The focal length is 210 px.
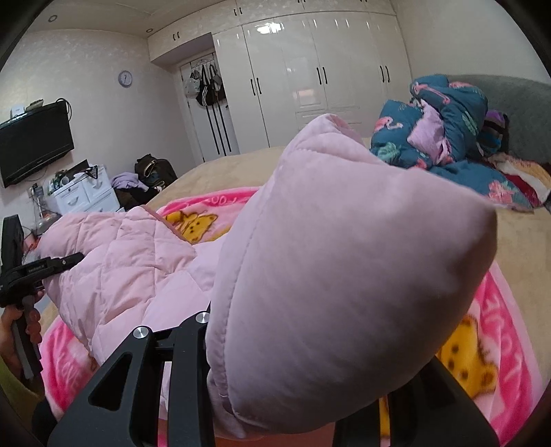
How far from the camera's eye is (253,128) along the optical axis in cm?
243.4

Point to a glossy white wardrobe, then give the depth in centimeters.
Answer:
[310,86], 206.7 centimeters

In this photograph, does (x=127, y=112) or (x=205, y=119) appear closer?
(x=127, y=112)

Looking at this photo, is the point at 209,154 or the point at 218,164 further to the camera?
the point at 209,154

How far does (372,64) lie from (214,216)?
2.593 metres

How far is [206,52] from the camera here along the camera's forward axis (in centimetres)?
230.5

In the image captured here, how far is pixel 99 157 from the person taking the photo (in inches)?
57.55

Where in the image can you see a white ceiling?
[114,17]

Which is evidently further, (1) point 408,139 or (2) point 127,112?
(2) point 127,112

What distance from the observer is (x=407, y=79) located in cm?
175.9

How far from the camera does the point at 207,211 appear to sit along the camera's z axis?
2.325 feet

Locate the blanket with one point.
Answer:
(496, 323)

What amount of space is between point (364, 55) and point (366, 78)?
1.043 ft

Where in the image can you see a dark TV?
(34, 144)

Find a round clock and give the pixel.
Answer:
(125, 78)

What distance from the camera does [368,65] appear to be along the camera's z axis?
5.863 ft

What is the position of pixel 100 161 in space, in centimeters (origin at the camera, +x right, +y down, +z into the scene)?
(-170.8, -63.6, 147.8)

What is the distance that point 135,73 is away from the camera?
1.725 meters

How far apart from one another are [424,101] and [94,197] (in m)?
2.221

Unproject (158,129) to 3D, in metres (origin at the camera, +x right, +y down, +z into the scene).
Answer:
(-1.594, -1.333, 2.389)

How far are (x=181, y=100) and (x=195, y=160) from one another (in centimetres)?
110.5

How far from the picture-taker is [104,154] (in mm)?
1527
